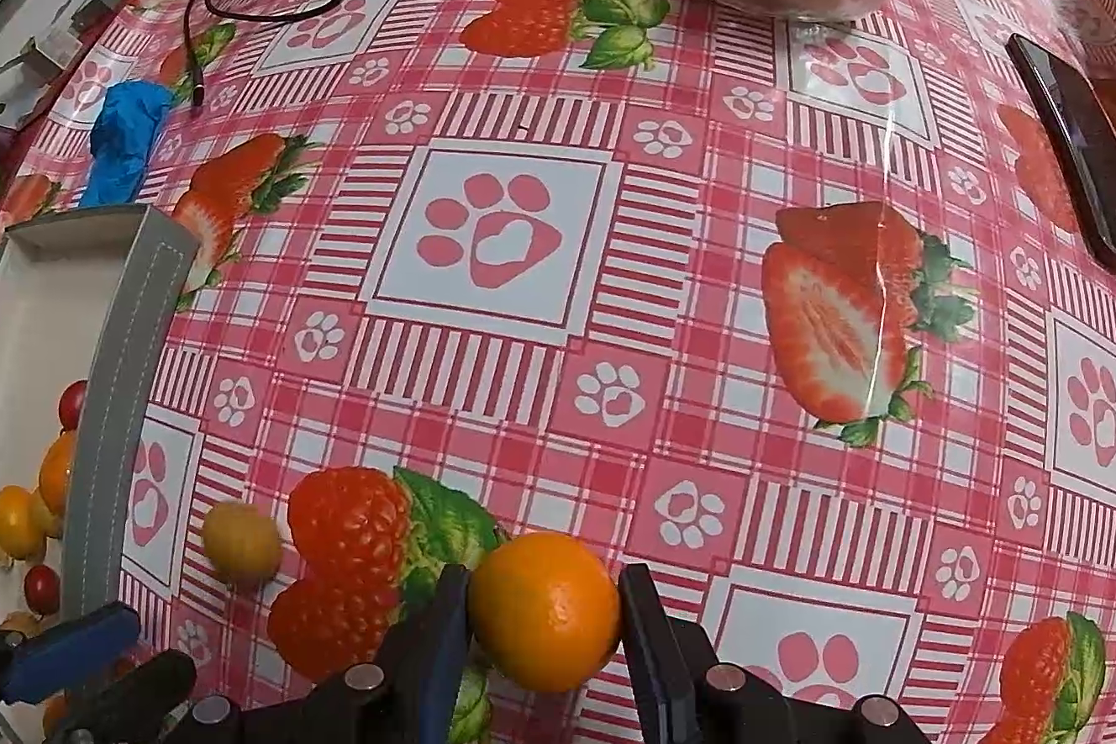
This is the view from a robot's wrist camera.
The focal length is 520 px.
Tell me how wide the round orange fruit located at 541,629 is. (Unit: metres) No need to be exact.
Answer:
0.03
How far does the round orange fruit located at 541,629 lie from the point of view of this shot, in metres? No need to be exact.
Answer:
0.10
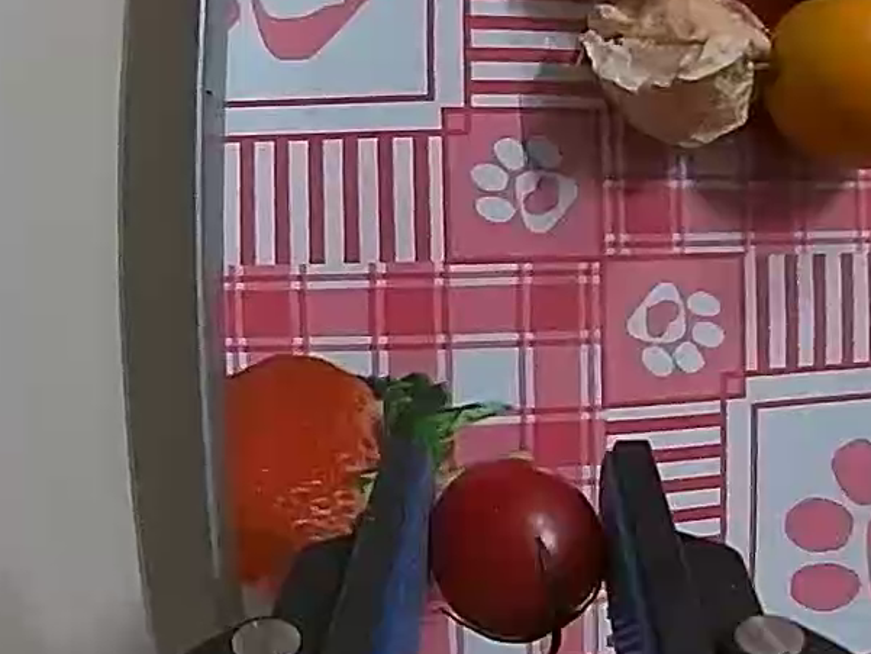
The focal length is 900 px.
Tell me how wide the small red fruit located at 518,551 is. (Unit: metres) No need to be exact.
Answer:
0.02
How far does the small red fruit located at 518,551 lie from the point of view of this shot, in metres? No need to be exact.
Answer:
0.10
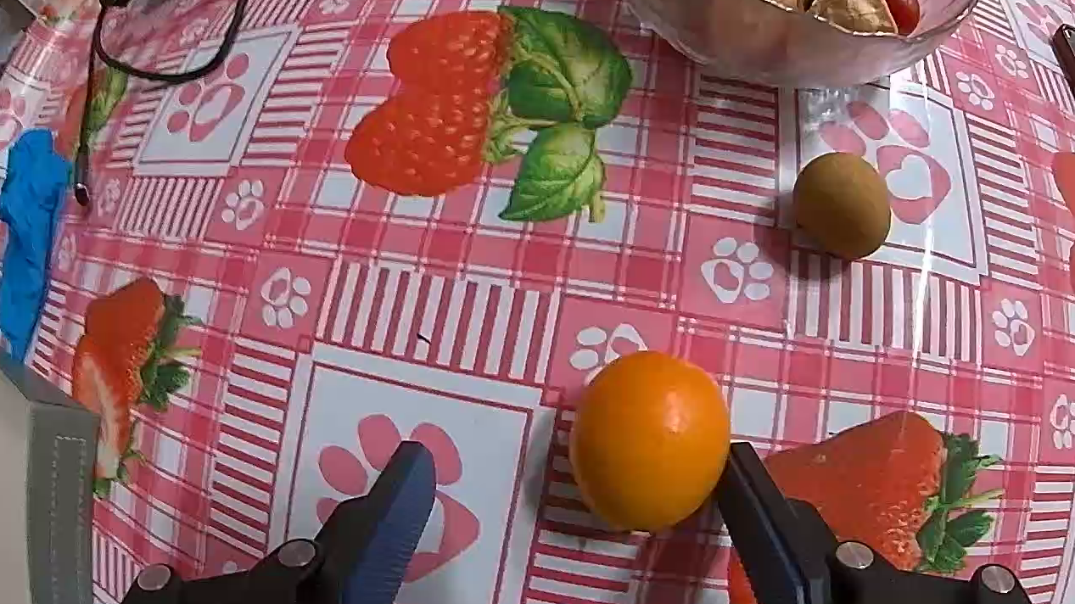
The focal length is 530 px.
Tell me how wide the orange fruit located at 647,437 is. (Unit: metres) No need to be exact.
Answer:
0.03
How far does the brown round fruit located at 842,205 lie from the point of view of this shot, in metres? No need to be exact.
Answer:
0.13
